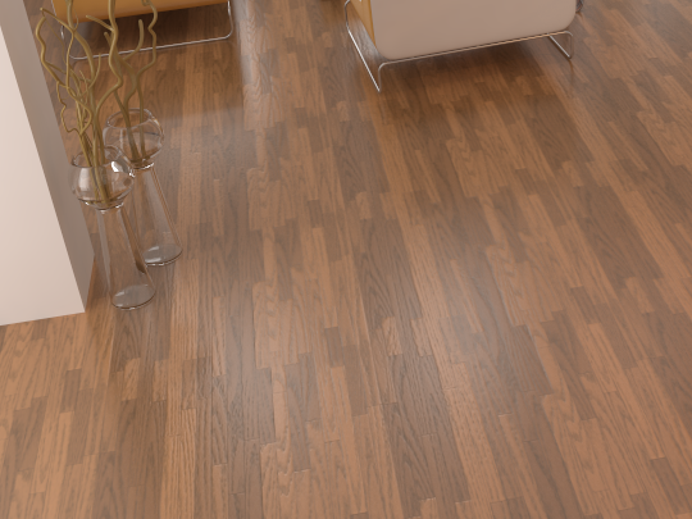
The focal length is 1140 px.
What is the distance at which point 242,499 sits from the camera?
10.1ft

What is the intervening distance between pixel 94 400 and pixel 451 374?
3.49ft

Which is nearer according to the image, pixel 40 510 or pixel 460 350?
pixel 40 510

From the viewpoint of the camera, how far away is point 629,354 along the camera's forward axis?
3.34m

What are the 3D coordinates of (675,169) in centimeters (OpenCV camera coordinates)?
(124, -34, 417)

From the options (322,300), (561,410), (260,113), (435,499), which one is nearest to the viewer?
(435,499)

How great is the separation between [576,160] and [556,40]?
1.15 m

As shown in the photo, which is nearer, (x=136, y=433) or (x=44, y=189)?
(x=136, y=433)

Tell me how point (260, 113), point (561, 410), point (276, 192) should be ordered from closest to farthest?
point (561, 410)
point (276, 192)
point (260, 113)

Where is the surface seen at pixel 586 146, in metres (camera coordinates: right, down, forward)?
(0.95, -0.44, 4.40)

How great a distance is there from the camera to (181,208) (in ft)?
14.3

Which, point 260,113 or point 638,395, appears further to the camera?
point 260,113

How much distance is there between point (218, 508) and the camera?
10.0ft

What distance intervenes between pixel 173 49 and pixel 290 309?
236cm

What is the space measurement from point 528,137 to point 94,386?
1.97 meters

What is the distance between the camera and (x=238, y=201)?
4355mm

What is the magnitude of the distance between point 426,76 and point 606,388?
2244 mm

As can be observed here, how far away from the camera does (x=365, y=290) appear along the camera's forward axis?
12.4 feet

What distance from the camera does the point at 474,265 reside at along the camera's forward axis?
3817 millimetres

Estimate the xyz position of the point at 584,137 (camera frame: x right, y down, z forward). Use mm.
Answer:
(953, -485, 4456)

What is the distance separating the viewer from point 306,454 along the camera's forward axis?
318 centimetres

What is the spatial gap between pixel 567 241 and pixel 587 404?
2.72 feet

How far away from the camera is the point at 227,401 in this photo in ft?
11.2
